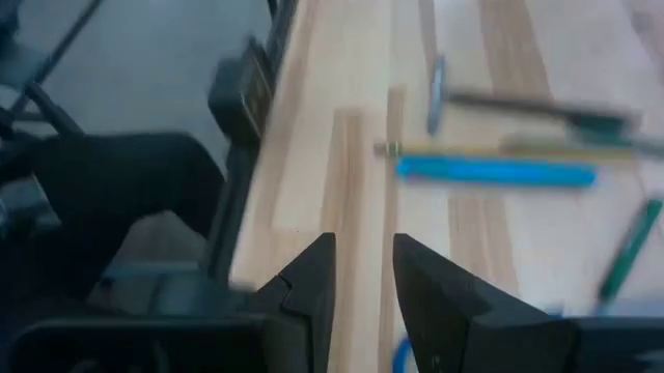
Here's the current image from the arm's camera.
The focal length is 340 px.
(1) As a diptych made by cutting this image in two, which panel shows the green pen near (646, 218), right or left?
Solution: right
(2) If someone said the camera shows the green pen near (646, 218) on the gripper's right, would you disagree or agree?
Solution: agree
